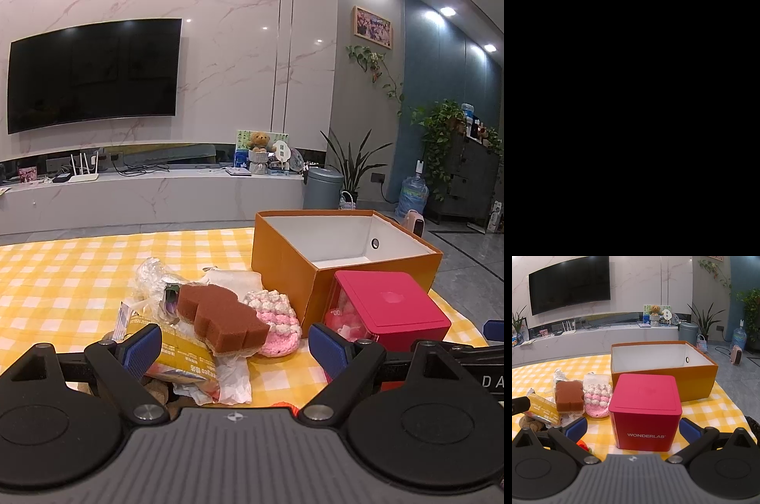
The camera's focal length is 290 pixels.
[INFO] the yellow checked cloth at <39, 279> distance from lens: 45.0 cm
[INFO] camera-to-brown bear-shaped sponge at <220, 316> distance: 31.4 cm
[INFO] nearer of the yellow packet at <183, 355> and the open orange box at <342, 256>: the yellow packet
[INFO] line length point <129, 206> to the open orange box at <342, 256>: 147.9 cm
